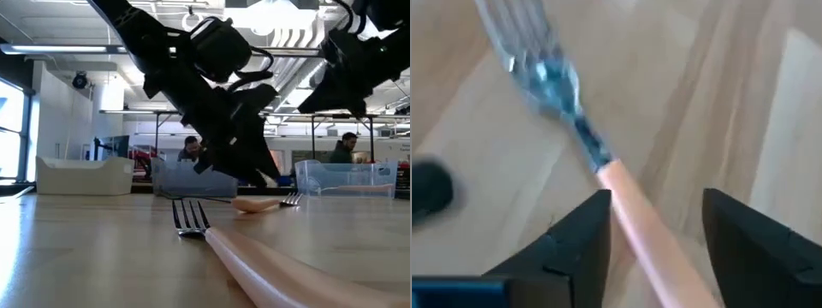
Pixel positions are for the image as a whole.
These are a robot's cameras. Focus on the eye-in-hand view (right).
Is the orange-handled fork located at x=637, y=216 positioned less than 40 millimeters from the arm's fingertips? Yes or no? Yes.
